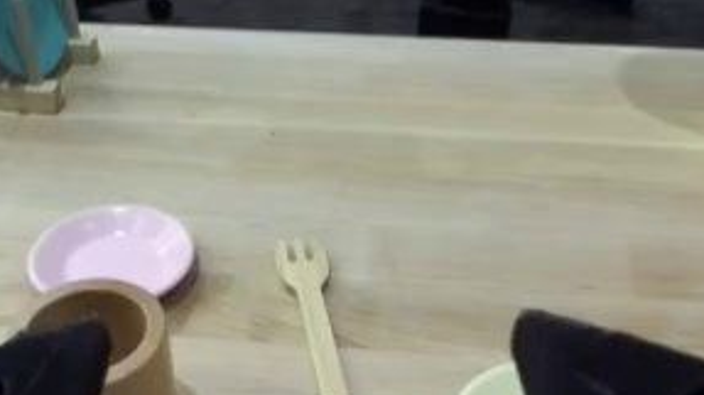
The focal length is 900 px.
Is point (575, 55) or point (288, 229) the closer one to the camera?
point (288, 229)

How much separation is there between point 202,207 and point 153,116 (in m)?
0.101

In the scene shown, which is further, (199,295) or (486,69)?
(486,69)

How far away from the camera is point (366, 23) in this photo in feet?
8.804

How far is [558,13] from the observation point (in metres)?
2.685

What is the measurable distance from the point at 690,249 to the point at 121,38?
0.401 meters

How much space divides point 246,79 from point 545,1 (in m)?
2.303

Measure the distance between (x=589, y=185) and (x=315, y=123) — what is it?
0.166 m

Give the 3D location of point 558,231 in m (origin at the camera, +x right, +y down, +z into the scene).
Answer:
(0.107, 0.018, 0.475)

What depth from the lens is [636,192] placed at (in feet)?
1.664

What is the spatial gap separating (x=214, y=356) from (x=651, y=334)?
19.8 cm

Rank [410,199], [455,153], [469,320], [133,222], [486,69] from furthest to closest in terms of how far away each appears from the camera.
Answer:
[486,69], [455,153], [410,199], [133,222], [469,320]

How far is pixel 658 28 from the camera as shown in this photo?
2.619 m

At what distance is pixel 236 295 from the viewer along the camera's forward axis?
1.389ft

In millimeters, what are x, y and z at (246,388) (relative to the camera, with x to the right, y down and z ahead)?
(-45, 82, 376)

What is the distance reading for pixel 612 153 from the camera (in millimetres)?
537

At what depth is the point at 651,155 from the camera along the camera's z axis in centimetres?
53.9

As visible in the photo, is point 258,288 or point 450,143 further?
point 450,143

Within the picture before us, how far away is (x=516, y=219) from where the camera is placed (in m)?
0.482

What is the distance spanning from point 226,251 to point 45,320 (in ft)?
0.439

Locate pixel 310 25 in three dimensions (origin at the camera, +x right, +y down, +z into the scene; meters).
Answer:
(-0.125, -0.498, 2.659)

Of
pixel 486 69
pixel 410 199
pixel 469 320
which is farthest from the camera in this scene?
pixel 486 69

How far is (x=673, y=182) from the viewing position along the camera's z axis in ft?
1.691
